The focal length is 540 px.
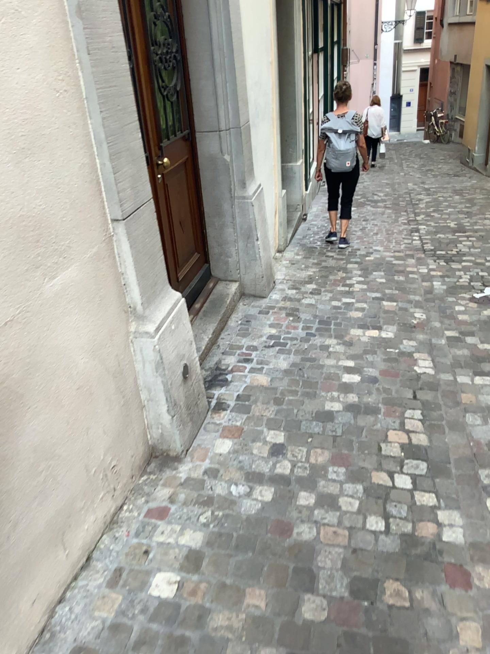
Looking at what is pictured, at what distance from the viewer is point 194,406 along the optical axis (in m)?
2.54

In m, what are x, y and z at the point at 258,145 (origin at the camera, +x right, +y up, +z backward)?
(0.11, 1.43, -4.43)

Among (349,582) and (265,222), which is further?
(265,222)

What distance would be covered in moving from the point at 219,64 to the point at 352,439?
8.29ft

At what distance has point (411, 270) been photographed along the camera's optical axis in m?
4.84

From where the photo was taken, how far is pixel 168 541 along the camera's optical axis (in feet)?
6.46

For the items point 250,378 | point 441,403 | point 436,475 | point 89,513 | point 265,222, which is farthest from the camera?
point 265,222

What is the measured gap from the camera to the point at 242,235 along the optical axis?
4.05m

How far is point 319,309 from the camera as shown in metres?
4.00

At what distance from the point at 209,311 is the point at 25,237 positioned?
7.49 feet

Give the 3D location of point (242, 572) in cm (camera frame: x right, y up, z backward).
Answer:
(0, -86, -184)

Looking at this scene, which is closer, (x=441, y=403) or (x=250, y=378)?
(x=441, y=403)

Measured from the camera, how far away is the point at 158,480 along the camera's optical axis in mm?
2297

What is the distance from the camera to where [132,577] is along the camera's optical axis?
182cm

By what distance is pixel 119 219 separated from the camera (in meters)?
2.03

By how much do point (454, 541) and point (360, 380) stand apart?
3.89 feet

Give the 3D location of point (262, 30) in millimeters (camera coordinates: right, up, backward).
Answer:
(154, 2340, -4375)

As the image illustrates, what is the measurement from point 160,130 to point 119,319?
169 centimetres

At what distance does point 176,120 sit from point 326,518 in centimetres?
261

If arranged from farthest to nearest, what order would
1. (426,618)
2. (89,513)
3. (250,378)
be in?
(250,378), (89,513), (426,618)

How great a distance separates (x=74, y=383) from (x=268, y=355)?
1710 millimetres

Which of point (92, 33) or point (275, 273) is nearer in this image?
point (92, 33)

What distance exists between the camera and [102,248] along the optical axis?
6.49ft
